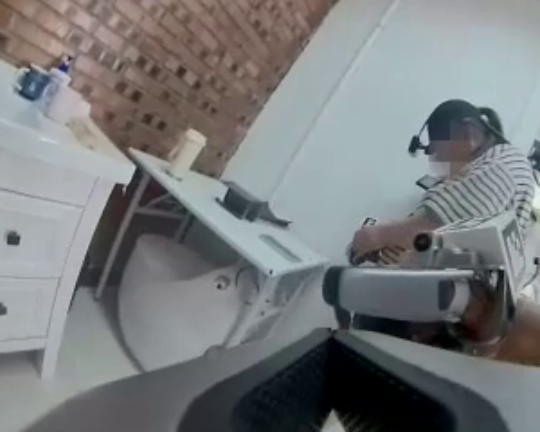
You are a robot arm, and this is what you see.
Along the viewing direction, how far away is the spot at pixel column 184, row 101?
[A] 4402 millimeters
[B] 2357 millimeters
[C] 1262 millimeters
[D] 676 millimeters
C
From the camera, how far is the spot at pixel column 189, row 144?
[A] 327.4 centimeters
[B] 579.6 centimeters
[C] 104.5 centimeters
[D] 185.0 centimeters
C
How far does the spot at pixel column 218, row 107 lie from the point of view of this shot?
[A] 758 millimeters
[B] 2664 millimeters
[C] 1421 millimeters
C
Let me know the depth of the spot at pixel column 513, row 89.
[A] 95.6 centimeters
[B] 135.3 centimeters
A
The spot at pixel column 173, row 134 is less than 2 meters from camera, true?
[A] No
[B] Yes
B
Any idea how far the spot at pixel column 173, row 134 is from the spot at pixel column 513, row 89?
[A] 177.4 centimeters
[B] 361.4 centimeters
A
